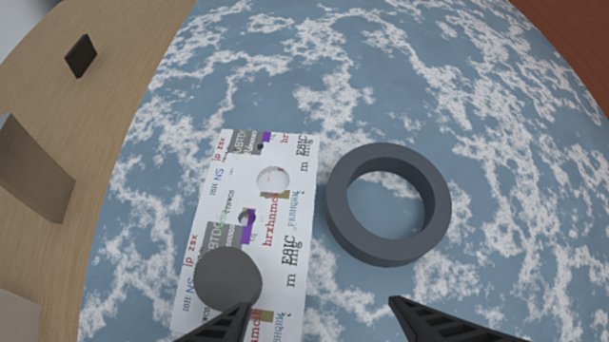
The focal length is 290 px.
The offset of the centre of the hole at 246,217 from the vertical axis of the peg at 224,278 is 0.05 m.
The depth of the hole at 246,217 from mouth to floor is 0.01 m.
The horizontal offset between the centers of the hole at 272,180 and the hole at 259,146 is 0.04 m.
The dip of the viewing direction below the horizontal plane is 58°.
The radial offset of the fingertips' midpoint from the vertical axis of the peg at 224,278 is 0.06 m.
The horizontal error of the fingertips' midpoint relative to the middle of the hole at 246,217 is 0.09 m.
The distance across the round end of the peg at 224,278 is 0.05 m.
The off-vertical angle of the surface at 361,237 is 90°.
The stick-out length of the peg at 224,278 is 0.02 m.
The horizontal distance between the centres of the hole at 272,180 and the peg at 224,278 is 0.09 m.
